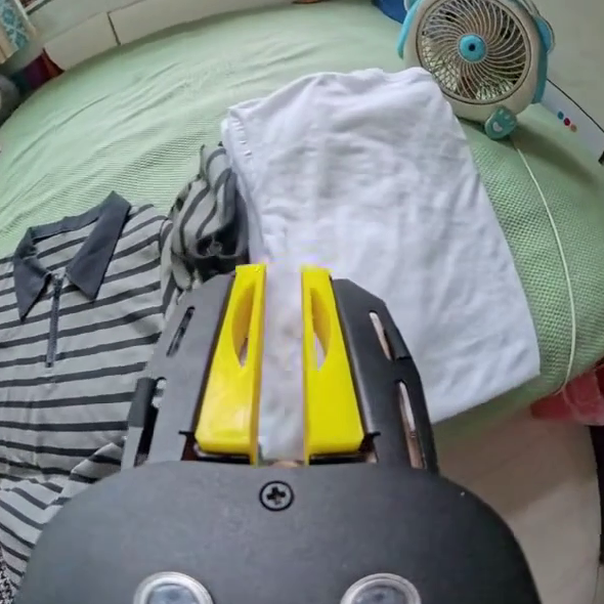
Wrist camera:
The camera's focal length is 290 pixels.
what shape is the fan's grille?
round, like a disc
Compared with the spot at (116, 267), is the spot at (304, 182) closer to the camera? True or false?
true
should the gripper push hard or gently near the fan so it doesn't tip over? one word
Gently
Along the viewing direction, how far away is the white cloth at (377, 190)?
26.1cm
Tell me: the spot at (439, 199) or the spot at (218, 106), which is nearer the camera?
the spot at (439, 199)
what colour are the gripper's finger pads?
The finger pads are bright yellow.
